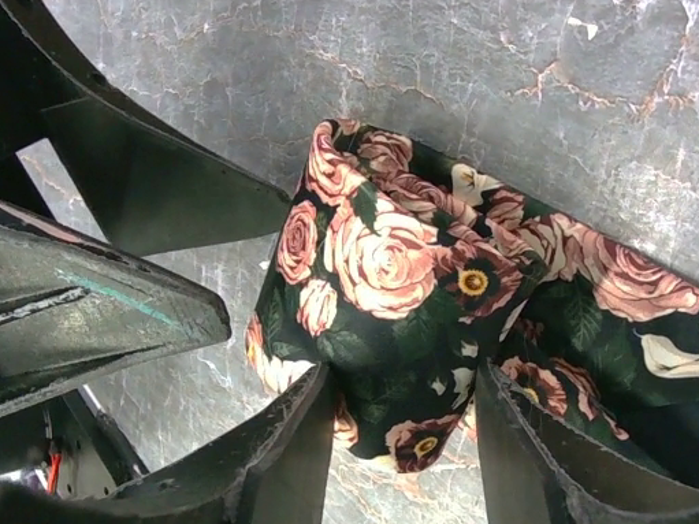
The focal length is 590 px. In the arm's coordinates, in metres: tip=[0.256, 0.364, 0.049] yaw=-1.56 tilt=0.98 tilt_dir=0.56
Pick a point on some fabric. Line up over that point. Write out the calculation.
Fabric: at (435, 275)
Going straight down, the gripper lands at: (403, 377)
Gap right in the picture ≈ 0.015 m
Gap up in the picture ≈ 0.027 m
Picture right, in the arm's axes = (cos(yaw), sin(yaw)) = (cos(-1.56), sin(-1.56)) = (0.011, -1.000)
Picture up, in the arm's axes = (-sin(yaw), cos(yaw)) = (1.000, 0.011)
Move = gap right × picture right + gap up × picture up = 0.015 × (0.011, -1.000) + 0.027 × (1.000, 0.011) = (0.027, -0.015) m
Goal = tip + move = (0.256, 0.364) + (0.027, -0.015) = (0.283, 0.349) m
Distance to move = √(0.027² + (-0.015)²) = 0.031 m
Lined up already (within 0.02 m)? 0.031 ≥ 0.02, so no
